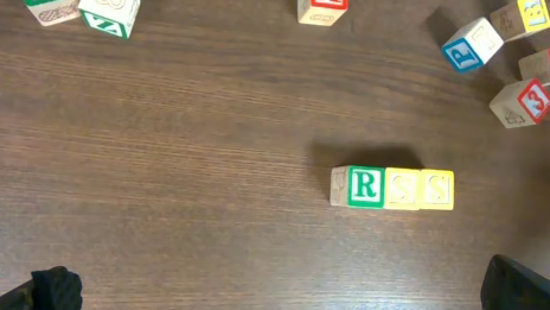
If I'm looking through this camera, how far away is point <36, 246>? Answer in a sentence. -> Relative to the camera, point <36, 246> sits at a depth of 0.25 metres.
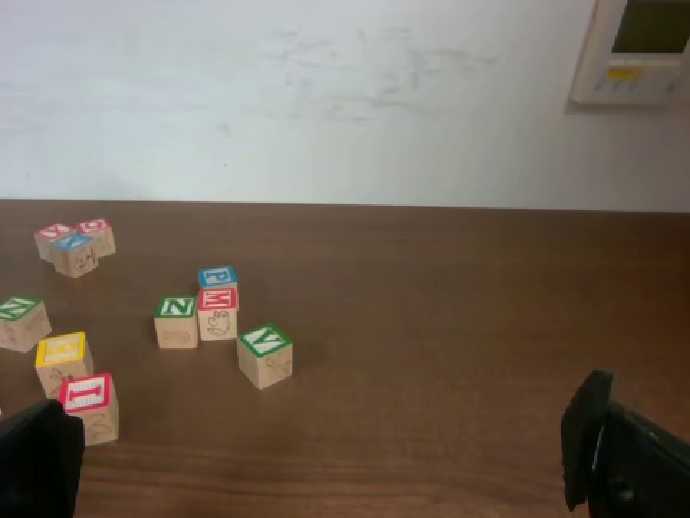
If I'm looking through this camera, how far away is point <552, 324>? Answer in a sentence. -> Relative to the camera, point <552, 324> sits at a depth of 0.43 metres.
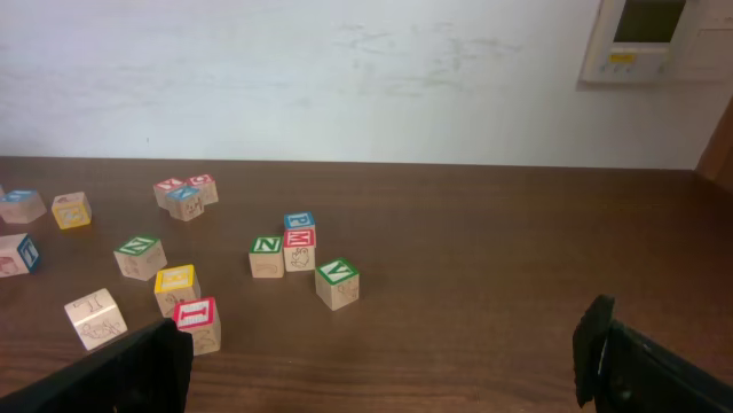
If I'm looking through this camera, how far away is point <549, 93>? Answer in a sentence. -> Relative to the camera, point <549, 93> sits at a depth of 0.58 metres.
